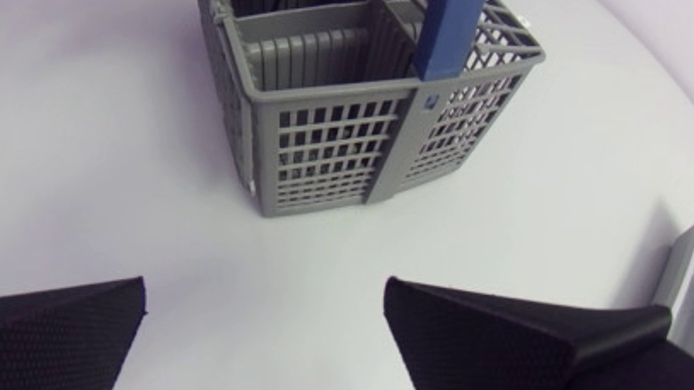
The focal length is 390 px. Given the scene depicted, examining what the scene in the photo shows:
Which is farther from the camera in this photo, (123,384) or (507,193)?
(507,193)

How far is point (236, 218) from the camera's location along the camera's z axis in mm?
232

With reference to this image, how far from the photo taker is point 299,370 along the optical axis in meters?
0.198

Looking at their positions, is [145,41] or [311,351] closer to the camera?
[311,351]

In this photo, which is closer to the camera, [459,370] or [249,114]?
[459,370]

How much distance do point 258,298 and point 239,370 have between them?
1.70 inches

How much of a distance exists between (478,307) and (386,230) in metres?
0.177

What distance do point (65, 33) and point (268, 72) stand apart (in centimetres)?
27.2

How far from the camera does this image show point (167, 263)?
21.2 centimetres

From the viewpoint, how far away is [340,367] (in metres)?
0.203

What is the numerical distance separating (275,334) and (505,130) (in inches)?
9.35

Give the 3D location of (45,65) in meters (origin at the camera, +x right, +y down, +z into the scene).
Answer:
(-0.275, -0.124, 0.265)

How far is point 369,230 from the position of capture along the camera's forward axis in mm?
243

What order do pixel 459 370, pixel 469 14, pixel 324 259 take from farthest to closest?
pixel 324 259 > pixel 469 14 > pixel 459 370

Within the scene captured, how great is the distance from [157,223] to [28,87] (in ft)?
0.669

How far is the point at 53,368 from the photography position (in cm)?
4.8

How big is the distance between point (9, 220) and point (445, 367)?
11.35 inches

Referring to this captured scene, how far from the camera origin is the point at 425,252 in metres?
0.243

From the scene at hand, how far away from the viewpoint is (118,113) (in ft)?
0.830

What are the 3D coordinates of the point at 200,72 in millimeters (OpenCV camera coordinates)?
(-114, -99, 281)

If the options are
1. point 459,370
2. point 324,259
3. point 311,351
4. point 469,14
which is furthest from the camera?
point 324,259

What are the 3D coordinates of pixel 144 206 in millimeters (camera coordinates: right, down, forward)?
(-129, 8, 225)

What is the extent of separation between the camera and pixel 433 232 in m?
0.250
